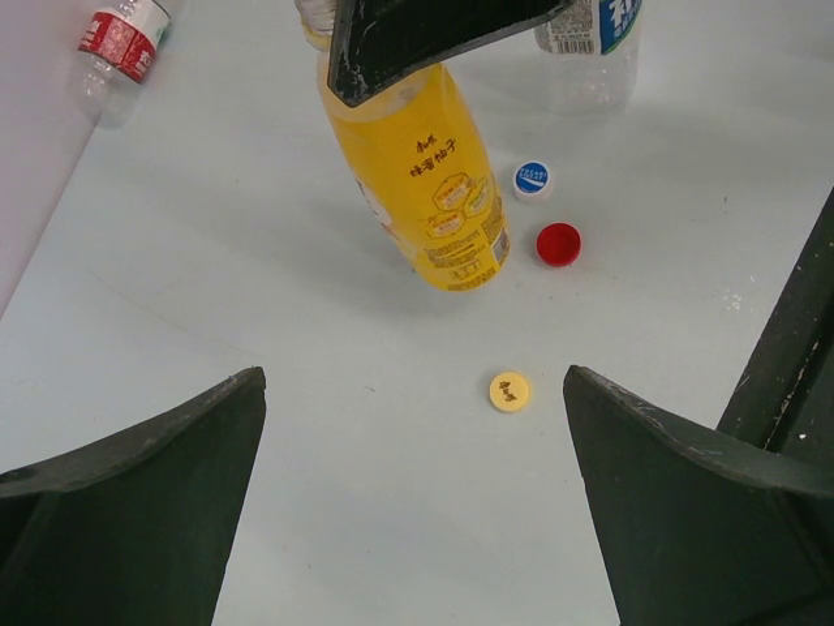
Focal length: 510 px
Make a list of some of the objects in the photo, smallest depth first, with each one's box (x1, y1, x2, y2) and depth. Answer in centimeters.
yellow bottle cap: [489, 372, 530, 412]; 37.5 cm
red bottle cap: [537, 223, 581, 267]; 38.2 cm
white blue bottle cap: [513, 160, 553, 201]; 39.3 cm
clear bottle blue label: [516, 162, 549, 194]; 39.3 cm
clear bottle red label: [78, 0, 169, 83]; 53.3 cm

